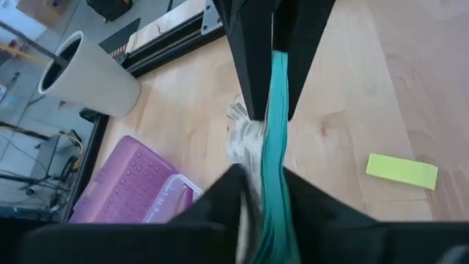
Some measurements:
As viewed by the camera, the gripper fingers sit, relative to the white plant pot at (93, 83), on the right.
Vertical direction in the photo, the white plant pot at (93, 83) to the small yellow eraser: down.
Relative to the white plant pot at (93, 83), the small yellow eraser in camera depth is closer.
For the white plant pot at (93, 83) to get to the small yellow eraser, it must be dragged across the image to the right.
